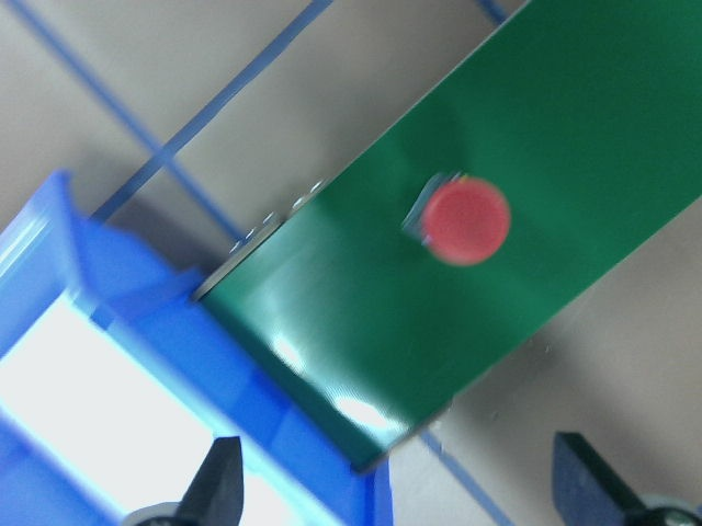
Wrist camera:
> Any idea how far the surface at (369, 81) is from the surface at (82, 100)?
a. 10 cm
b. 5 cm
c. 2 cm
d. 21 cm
d
